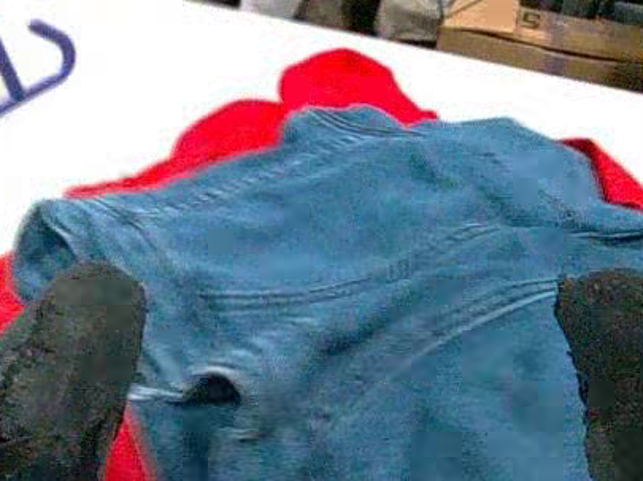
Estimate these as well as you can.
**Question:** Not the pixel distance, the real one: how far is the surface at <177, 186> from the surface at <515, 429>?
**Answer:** 201 millimetres

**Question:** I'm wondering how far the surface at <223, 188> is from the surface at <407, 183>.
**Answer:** 90 millimetres

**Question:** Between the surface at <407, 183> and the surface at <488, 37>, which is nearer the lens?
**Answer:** the surface at <407, 183>

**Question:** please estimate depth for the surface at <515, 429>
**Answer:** 204 millimetres

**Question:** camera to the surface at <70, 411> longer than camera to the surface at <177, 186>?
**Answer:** no

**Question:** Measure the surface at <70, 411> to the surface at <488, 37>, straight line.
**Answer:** 1298 millimetres

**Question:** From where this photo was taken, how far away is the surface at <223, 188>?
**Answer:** 318 millimetres

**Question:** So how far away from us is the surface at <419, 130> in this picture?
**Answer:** 403 millimetres

